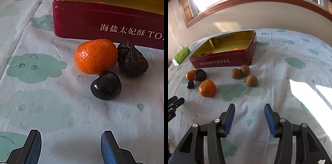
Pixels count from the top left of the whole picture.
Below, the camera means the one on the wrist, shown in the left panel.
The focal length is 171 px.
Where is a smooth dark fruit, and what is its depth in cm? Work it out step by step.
Position in the image: (106, 85)
Edge pixels: (97, 98), (117, 75)
Size in pixels = sqrt((117 - 97)**2 + (98 - 75)**2) = 30 px
True size ~ 2.7 cm
Depth = focal length * true size / size in pixels = 171 * 2.7 / 30 = 15.4 cm
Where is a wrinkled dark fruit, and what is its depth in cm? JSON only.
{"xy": [132, 63], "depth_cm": 15.3}
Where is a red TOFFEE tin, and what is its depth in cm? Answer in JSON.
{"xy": [130, 32], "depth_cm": 19.3}
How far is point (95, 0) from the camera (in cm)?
28.3
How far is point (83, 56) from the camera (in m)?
0.149
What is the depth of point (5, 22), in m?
0.240
